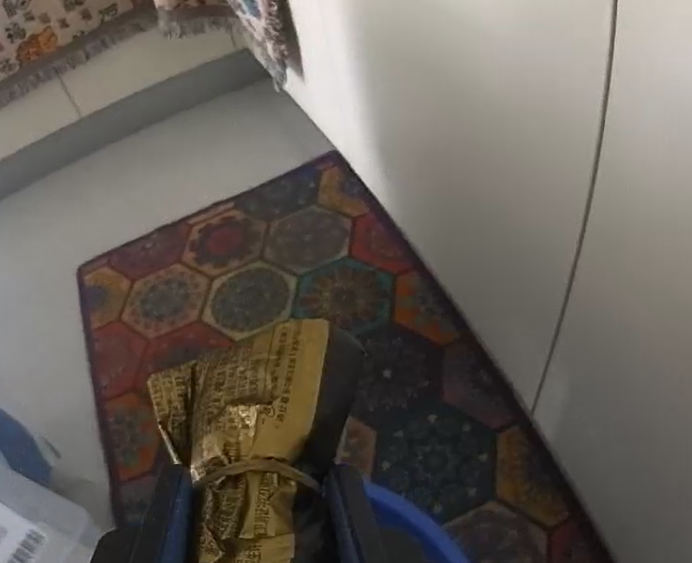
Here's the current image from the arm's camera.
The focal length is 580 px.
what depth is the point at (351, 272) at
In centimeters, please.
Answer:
roughly 80.3 centimeters
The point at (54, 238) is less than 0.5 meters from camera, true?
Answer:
no
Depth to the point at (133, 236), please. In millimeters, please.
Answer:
roughly 910 millimeters
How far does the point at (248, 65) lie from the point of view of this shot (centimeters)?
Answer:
roughly 109.7 centimeters
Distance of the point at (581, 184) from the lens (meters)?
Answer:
roughly 0.333 meters
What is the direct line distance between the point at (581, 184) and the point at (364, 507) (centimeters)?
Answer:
roughly 29.4 centimeters
